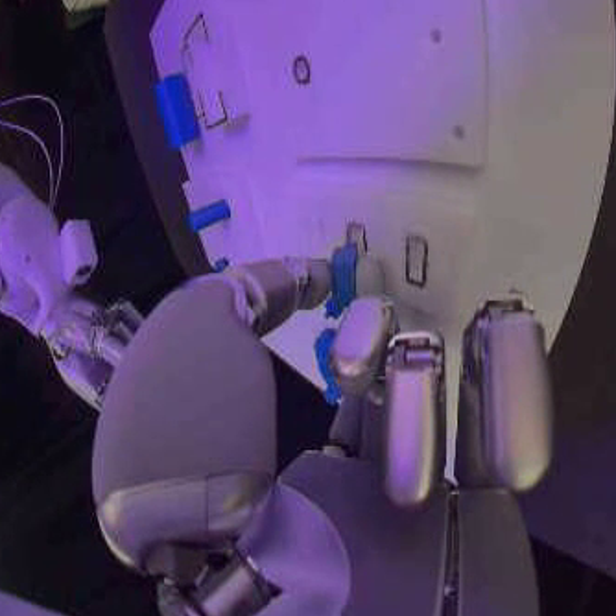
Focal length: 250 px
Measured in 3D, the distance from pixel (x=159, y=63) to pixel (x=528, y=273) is 35.9 cm.
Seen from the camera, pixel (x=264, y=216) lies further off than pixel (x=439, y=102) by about 11.4 cm.
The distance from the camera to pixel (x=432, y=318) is 13.7 cm.
